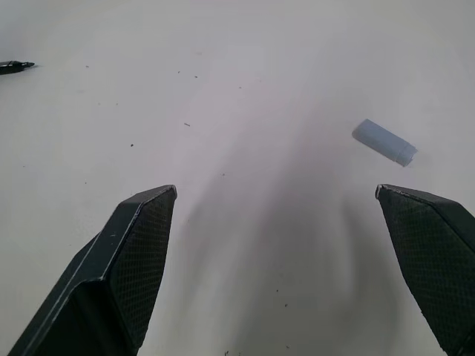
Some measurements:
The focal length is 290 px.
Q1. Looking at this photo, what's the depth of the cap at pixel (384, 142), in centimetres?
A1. 15.0 cm.

